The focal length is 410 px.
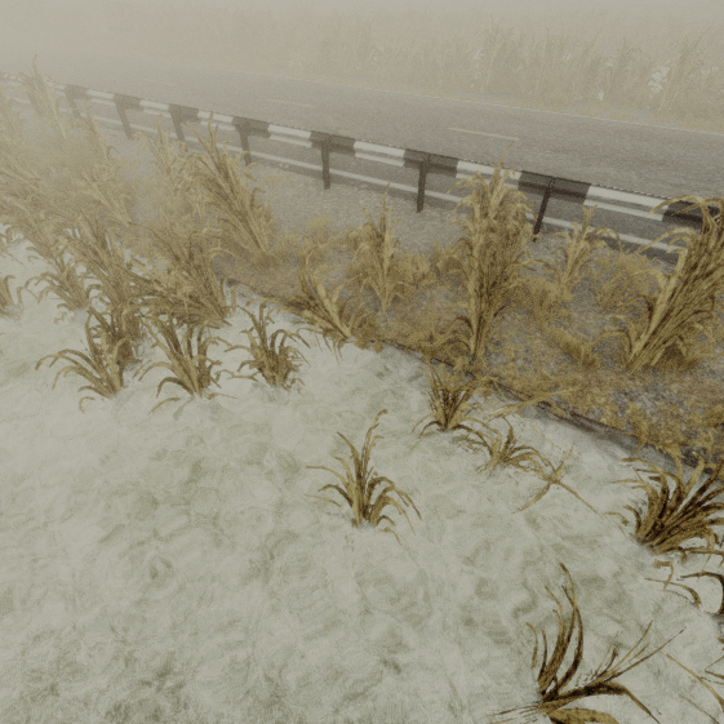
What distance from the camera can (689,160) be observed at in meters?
8.26

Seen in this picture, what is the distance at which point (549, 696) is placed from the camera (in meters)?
2.59

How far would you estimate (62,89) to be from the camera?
10.8 meters

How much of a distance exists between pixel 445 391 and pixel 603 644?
2.35 metres

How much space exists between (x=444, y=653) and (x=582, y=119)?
12.9 meters

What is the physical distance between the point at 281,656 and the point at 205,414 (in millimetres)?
2495

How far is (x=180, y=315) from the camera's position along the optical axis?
5.13 meters

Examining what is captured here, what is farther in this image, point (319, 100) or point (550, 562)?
point (319, 100)

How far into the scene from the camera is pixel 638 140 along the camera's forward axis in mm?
9323

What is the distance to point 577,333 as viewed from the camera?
4.84 meters

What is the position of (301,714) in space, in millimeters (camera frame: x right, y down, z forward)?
(-433, 2523, 3113)

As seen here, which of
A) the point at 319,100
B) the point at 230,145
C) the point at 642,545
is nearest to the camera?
the point at 642,545

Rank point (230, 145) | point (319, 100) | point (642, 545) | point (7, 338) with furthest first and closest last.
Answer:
1. point (319, 100)
2. point (230, 145)
3. point (7, 338)
4. point (642, 545)

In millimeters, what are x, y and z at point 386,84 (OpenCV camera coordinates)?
(933, -10561, 15145)

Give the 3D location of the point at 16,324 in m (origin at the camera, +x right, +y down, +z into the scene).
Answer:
(-4.85, -0.54, 5.88)

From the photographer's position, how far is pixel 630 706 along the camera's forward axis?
311 centimetres

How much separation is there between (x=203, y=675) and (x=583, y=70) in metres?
17.2

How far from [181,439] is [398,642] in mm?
3048

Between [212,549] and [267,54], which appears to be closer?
[212,549]

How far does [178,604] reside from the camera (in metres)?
3.62

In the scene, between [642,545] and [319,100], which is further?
[319,100]

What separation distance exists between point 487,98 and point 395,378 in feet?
42.8
